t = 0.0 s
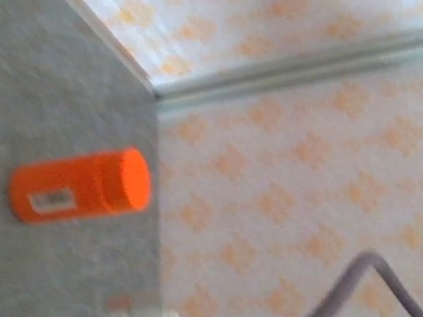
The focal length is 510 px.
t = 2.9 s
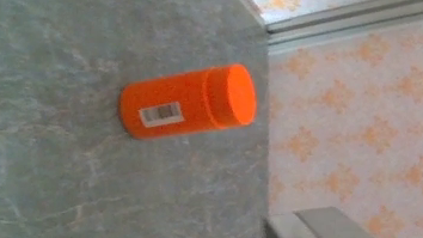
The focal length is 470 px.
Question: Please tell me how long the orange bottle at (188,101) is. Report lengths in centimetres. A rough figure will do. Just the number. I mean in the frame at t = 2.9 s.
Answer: 12

